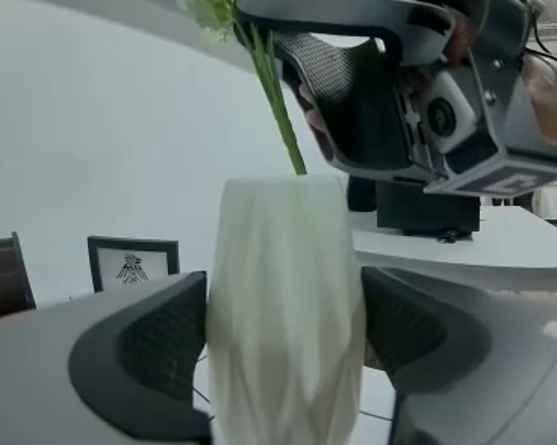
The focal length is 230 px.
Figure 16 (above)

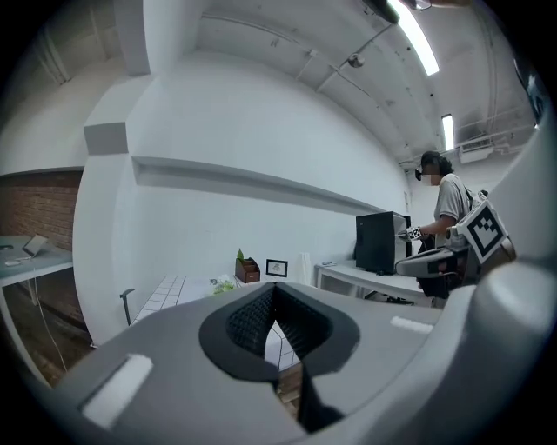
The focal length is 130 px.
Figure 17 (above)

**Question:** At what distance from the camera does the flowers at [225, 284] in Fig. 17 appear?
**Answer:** 19.1 inches

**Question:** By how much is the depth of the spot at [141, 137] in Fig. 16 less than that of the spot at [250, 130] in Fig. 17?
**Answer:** 17.6 inches

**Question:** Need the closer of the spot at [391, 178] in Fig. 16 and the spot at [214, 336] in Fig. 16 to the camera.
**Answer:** the spot at [214, 336] in Fig. 16

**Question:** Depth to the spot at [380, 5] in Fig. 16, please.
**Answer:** 2.6 inches

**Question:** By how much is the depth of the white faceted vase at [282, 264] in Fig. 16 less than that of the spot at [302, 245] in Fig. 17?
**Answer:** 44.8 inches

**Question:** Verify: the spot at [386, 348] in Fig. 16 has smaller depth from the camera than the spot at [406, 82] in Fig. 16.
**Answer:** yep

